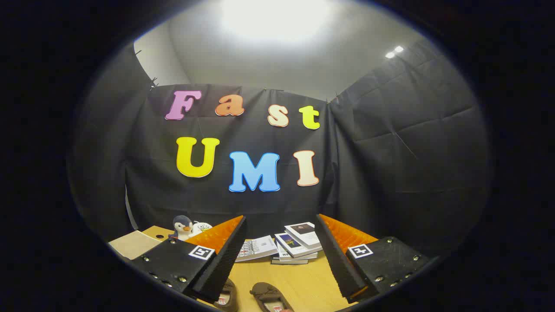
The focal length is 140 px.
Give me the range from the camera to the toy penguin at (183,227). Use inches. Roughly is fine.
That's 18 in.
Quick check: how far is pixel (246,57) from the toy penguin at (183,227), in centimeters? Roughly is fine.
Approximately 243 cm.
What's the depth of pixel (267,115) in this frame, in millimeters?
Its depth is about 1089 mm.
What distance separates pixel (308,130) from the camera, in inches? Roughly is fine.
Approximately 46 in.
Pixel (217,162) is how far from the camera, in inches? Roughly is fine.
Looks like 35 in.
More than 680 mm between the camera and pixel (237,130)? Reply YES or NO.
YES
